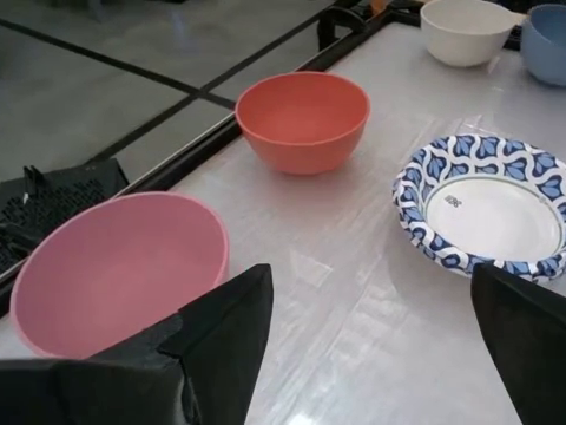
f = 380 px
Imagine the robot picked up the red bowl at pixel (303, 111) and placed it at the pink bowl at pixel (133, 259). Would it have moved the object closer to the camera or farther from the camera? Closer.
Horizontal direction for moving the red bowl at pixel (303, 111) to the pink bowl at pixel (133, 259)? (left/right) Left.
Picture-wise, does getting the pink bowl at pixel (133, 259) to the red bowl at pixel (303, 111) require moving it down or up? Up.
